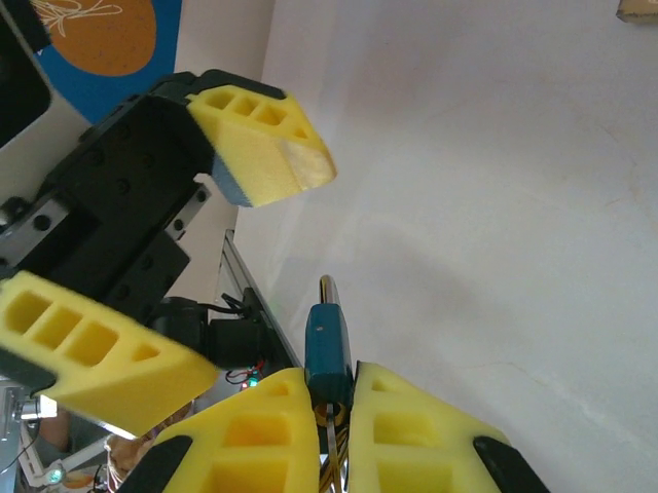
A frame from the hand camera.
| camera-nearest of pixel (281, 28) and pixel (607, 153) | pixel (607, 153) |
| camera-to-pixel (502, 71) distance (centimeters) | 20.7 |
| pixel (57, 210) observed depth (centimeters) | 14.8 |
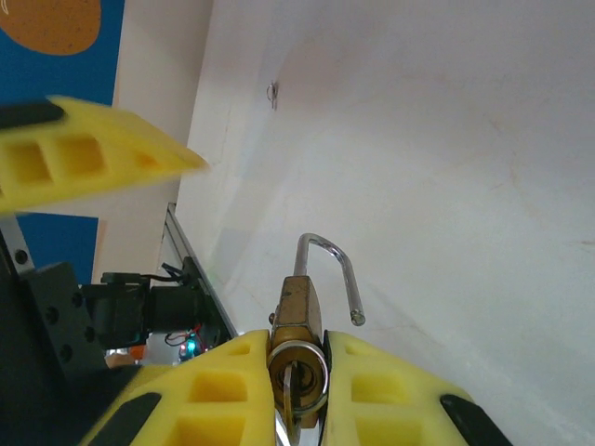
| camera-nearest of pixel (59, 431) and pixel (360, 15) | pixel (59, 431) |
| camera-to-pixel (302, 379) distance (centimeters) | 8.0 |
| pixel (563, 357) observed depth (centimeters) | 13.3 |
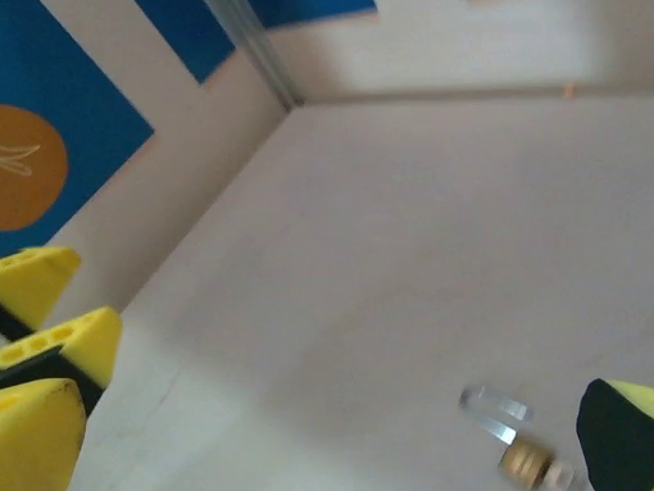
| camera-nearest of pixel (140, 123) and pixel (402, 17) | pixel (402, 17) |
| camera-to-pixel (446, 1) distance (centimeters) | 59.2 |
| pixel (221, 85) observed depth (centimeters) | 83.1 |
